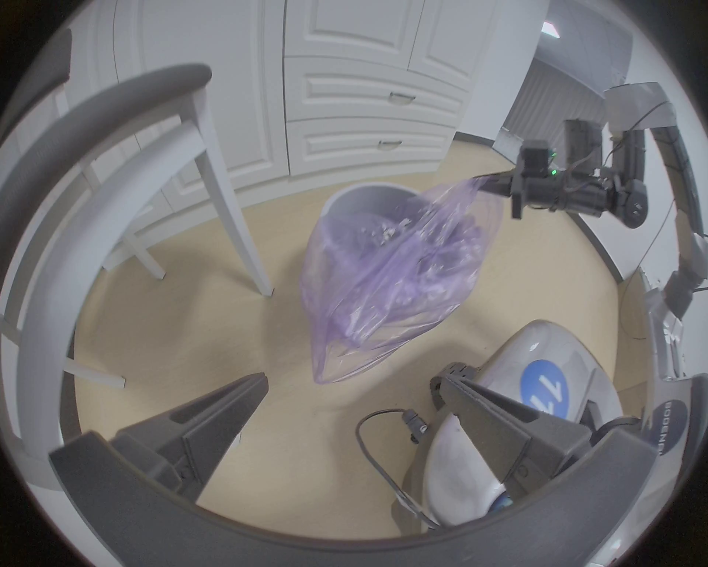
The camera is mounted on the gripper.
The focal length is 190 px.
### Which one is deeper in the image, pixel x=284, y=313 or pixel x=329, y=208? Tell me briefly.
Of pixel x=329, y=208 and pixel x=284, y=313, the more distant from the viewpoint is pixel x=284, y=313.

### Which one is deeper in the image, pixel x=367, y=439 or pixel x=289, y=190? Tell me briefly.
Of pixel x=289, y=190 and pixel x=367, y=439, the more distant from the viewpoint is pixel x=289, y=190.

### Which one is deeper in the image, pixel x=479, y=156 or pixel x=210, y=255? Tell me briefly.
Of pixel x=210, y=255 and pixel x=479, y=156, the more distant from the viewpoint is pixel x=479, y=156.

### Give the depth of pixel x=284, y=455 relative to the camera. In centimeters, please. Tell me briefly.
The distance between the lens and pixel x=284, y=455 is 28.0 cm.

